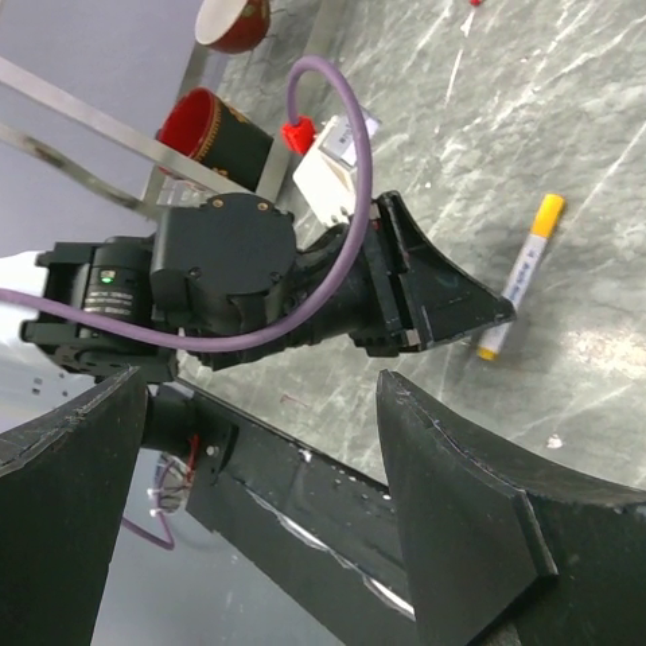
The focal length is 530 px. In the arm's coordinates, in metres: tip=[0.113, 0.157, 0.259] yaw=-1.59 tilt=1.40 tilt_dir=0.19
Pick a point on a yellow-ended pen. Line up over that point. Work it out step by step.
Yellow-ended pen: at (491, 342)
Going straight down, the gripper lands at: (614, 473)
Offset right in the image ≈ -0.054 m
Offset up in the image ≈ 0.095 m
Image right, in the arm's axes = (cos(yaw), sin(yaw)) = (cos(-1.59), sin(-1.59)) = (-0.019, -1.000)
Image up, in the arm's axes = (-sin(yaw), cos(yaw)) = (1.000, -0.019)
Move = offset right × image right + offset up × image up = -0.054 × (-0.019, -1.000) + 0.095 × (1.000, -0.019) = (0.096, 0.052) m
Goal = tip + move = (0.113, 0.157) + (0.096, 0.052) = (0.209, 0.209) m
Length of the move = √(0.096² + 0.052²) = 0.109 m
Lined up before moving (within 0.02 m)? 0.109 ≥ 0.02, so no
